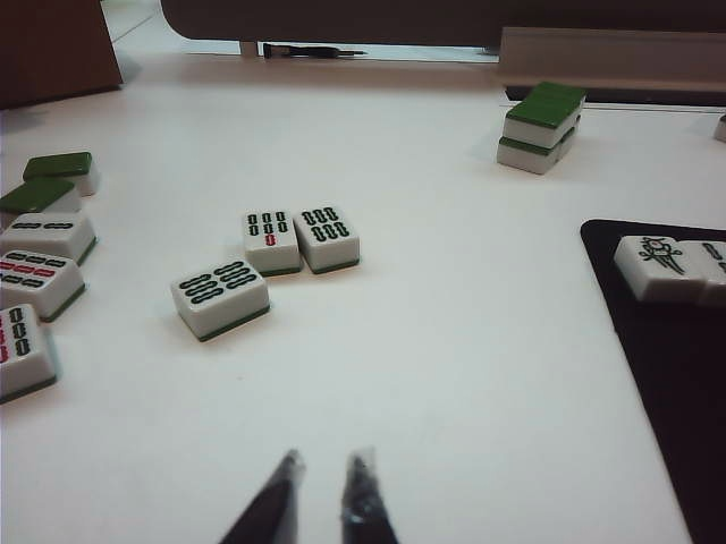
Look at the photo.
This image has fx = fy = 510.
The true width of the white mahjong tile located at (220,297) is 1.8 inches.
Along the camera's viewing axis, the white mahjong tile located at (220,297) is 10.9 inches out.
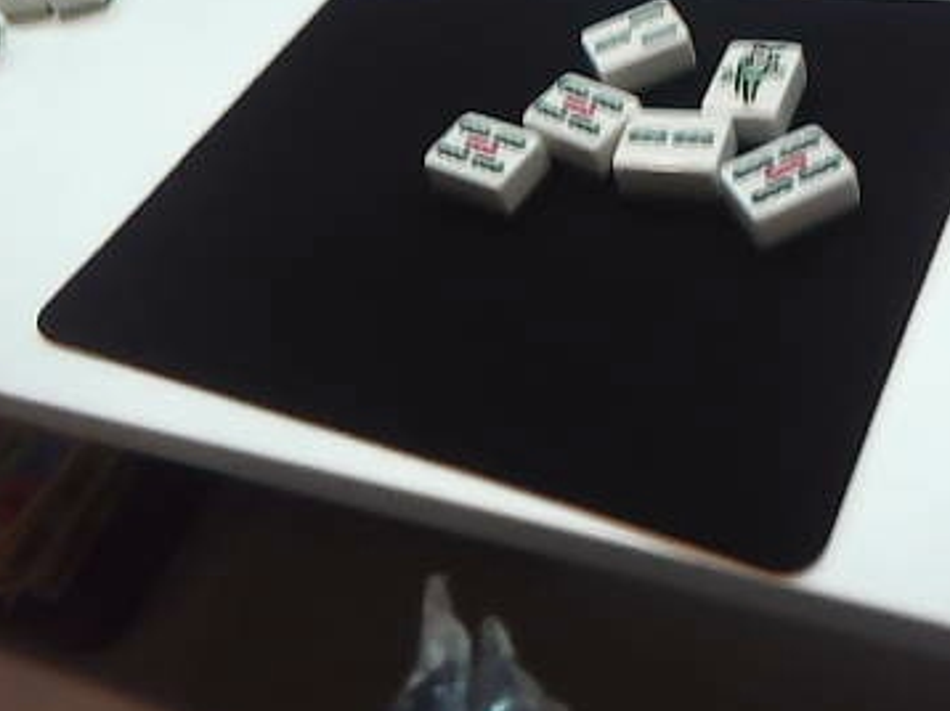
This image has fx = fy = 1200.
Along the camera's viewing axis, the white mahjong tile located at (794,181) is 18.0 inches out.
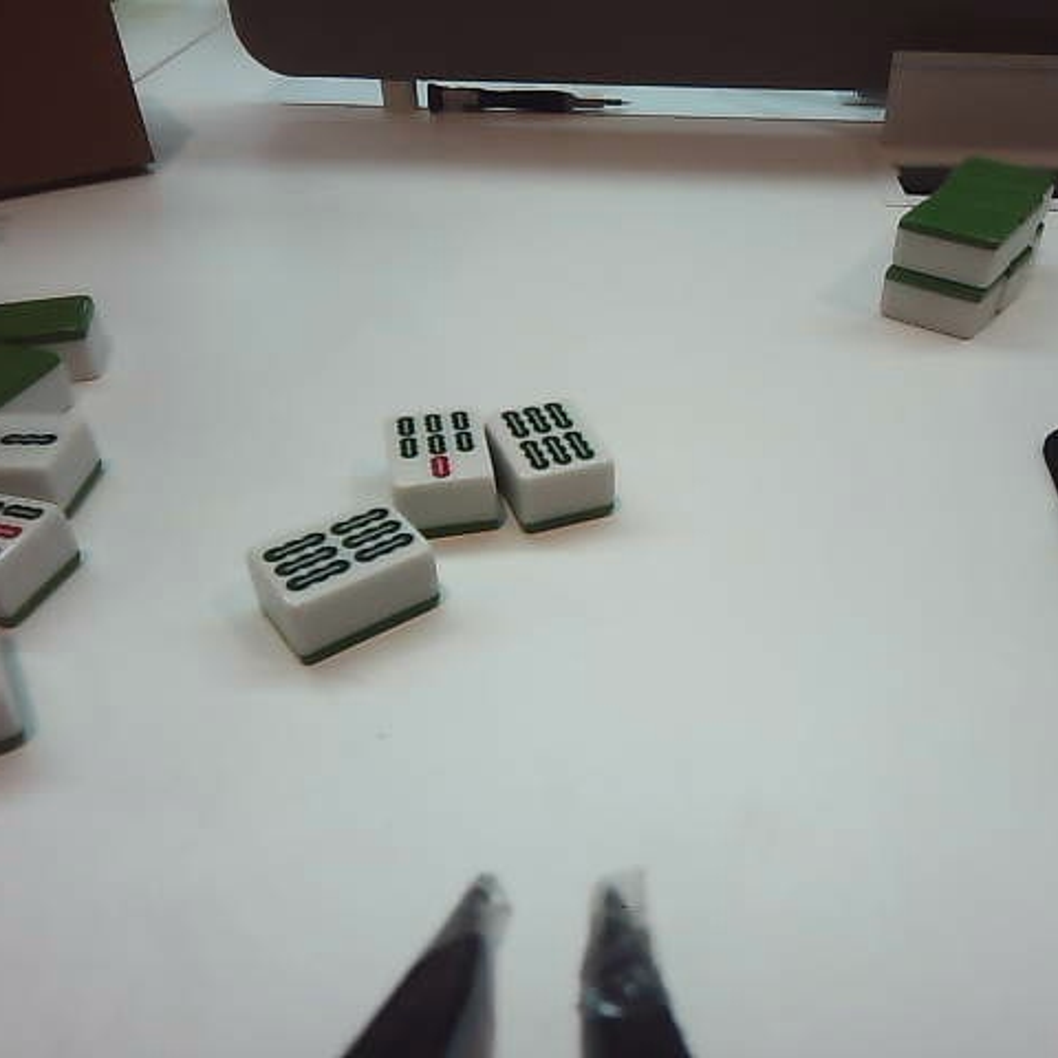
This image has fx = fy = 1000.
Along the camera's viewing axis, the white mahjong tile located at (336,583) is 10.9 inches out.
